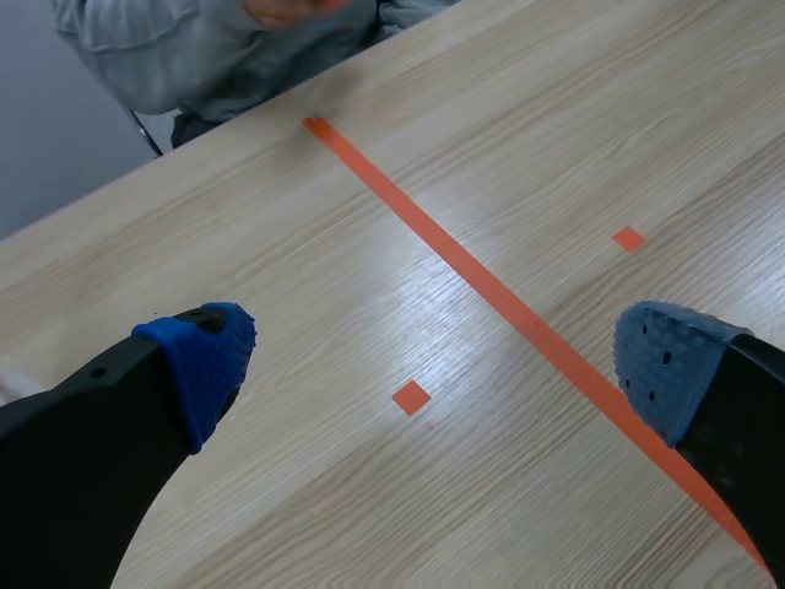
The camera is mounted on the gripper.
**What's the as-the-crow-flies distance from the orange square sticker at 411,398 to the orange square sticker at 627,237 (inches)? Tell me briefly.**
approx 8.5 inches

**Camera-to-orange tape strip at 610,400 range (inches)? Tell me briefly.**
Looks like 12.4 inches.

